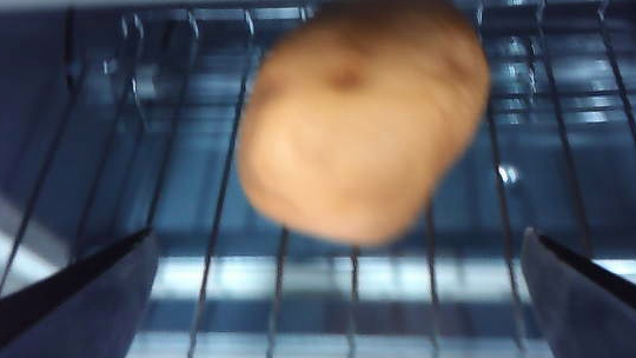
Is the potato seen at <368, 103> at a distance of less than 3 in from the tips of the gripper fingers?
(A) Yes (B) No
A
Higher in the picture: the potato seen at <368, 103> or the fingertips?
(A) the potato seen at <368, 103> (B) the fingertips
A
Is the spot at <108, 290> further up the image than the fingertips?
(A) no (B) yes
A
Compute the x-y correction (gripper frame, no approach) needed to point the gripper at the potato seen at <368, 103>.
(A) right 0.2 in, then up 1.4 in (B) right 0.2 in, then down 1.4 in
A
